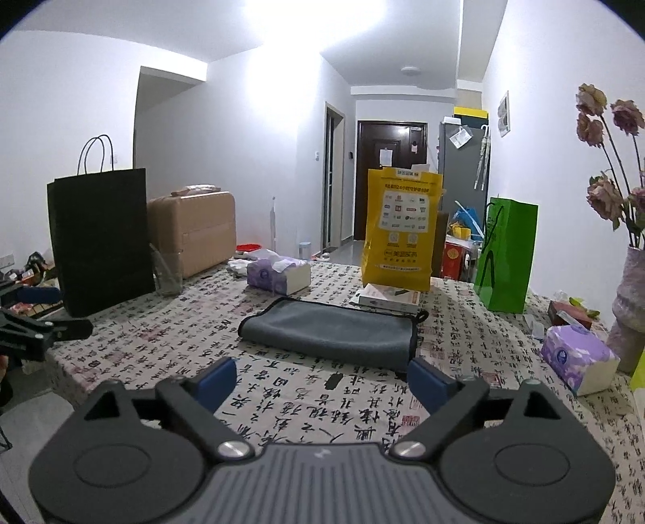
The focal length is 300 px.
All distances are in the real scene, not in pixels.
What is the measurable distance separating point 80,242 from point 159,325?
0.278 m

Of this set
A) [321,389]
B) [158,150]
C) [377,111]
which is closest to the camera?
[321,389]

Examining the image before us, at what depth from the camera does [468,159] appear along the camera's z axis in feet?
8.912

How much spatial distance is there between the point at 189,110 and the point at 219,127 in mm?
637

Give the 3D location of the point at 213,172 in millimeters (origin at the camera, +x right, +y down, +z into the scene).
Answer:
(-1348, -1430, 3263)

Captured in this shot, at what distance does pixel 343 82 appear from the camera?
3.793 m

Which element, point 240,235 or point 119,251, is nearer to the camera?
point 119,251

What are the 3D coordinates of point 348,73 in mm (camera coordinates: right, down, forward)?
(361, -3183, 3548)

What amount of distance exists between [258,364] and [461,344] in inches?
14.17

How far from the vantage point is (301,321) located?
547 mm

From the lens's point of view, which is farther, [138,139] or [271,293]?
[138,139]

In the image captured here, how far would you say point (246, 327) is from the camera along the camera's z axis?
49.5 cm

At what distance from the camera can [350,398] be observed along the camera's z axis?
376 mm

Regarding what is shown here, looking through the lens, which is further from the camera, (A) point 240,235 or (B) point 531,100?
(A) point 240,235

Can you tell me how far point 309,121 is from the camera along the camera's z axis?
3.081 metres

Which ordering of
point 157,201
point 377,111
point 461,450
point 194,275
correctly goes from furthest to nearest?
point 377,111 → point 194,275 → point 157,201 → point 461,450

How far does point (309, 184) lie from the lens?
3.356 metres

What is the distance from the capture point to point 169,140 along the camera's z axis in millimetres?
3327

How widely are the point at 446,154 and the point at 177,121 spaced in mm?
3392

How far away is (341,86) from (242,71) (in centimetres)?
160.1

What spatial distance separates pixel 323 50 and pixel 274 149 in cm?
151.8

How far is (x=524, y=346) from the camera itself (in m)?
0.483

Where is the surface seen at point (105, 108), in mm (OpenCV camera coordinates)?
(-2060, -1714, 1851)
